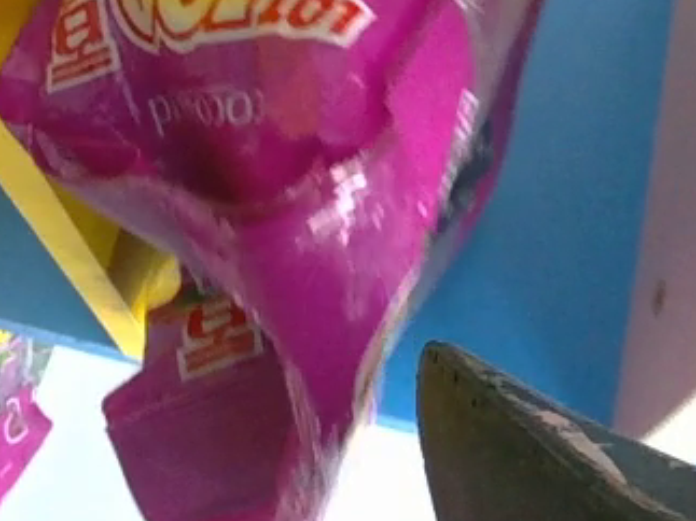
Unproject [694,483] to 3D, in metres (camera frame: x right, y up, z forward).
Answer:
(0.033, -0.022, 0.101)

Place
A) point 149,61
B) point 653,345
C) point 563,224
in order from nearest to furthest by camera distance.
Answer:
point 149,61, point 653,345, point 563,224

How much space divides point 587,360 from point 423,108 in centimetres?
15.3

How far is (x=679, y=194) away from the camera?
242 mm

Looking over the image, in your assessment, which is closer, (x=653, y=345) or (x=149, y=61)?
(x=149, y=61)

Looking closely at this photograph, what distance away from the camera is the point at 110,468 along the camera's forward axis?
0.852 m

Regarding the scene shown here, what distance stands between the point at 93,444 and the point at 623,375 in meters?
0.695

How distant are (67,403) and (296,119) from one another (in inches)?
32.51

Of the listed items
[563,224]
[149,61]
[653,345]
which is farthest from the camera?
[563,224]

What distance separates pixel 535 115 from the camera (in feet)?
0.987

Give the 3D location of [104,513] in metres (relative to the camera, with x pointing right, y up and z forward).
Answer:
(-0.225, -0.234, 0.834)

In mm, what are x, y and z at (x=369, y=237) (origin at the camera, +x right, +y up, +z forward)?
(2, 3, 121)

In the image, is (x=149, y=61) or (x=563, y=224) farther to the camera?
(x=563, y=224)

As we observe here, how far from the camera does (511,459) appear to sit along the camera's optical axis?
0.115 m

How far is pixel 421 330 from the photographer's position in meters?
0.267

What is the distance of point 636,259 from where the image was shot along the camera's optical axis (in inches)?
10.91

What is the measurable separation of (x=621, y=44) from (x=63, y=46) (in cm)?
22.7

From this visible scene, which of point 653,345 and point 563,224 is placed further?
point 563,224

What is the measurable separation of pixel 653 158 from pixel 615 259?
0.034 metres

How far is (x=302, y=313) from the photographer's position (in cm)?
12.1

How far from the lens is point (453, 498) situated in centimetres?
13.7

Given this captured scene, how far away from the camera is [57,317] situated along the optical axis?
268mm
